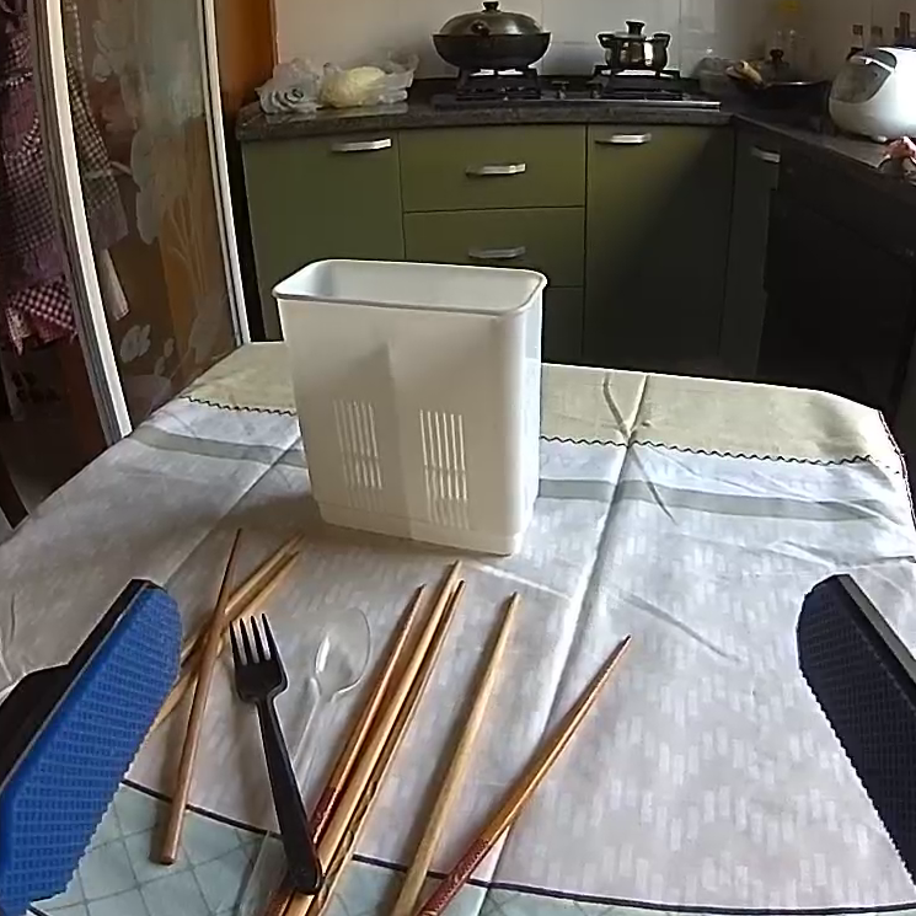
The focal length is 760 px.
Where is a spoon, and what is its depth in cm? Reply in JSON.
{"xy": [338, 660], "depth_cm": 37.0}
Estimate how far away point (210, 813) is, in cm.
28.3
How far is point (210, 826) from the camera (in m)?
0.28
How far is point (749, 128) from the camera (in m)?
1.71
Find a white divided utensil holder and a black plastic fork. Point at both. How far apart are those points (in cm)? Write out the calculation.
White divided utensil holder: at (413, 367), depth ~ 39.6 cm
Black plastic fork: at (256, 660), depth ~ 36.5 cm
Difference in the image plane ~ 17.4 cm
Depth difference = 39.6 - 36.5 = 3.1 cm
Total distance = sqrt(difference in the image plane**2 + depth difference**2) = sqrt(17.4**2 + 3.1**2) = 17.7 cm
